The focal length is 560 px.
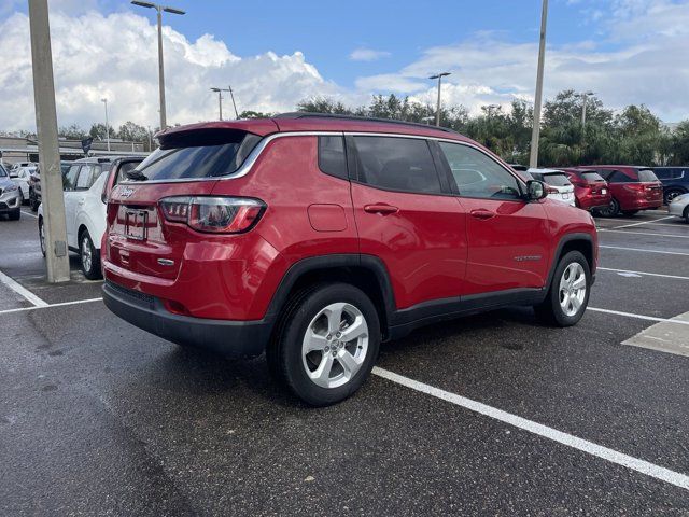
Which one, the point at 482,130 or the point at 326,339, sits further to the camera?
the point at 482,130

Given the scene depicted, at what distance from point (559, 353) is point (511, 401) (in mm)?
1221

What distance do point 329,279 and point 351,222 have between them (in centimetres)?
39

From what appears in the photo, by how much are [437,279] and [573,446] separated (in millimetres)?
1462

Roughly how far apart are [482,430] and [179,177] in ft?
7.96

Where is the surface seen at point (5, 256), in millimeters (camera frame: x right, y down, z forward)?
(-6010, -29, 9922)

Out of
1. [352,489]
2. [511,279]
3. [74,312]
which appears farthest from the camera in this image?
[74,312]

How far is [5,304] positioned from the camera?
6.37 metres

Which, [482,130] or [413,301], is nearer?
[413,301]

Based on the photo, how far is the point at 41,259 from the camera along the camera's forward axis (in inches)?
382

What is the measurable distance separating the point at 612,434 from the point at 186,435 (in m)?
2.48

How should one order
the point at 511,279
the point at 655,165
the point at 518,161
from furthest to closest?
the point at 518,161 > the point at 655,165 > the point at 511,279

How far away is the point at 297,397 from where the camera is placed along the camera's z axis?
138 inches

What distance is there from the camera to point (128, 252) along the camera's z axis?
368 cm

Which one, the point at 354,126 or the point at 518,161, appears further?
the point at 518,161

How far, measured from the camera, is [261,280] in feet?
10.5

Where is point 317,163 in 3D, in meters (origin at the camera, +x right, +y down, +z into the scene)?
(-0.17, -0.61, 3.56)

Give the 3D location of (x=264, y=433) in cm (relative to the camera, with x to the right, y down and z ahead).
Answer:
(-47, 102, 327)

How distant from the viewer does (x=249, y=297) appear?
3188 millimetres

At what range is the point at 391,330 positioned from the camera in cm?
390

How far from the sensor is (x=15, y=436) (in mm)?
3223

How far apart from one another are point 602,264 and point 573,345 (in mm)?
5224

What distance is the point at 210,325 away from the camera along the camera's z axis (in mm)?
3191
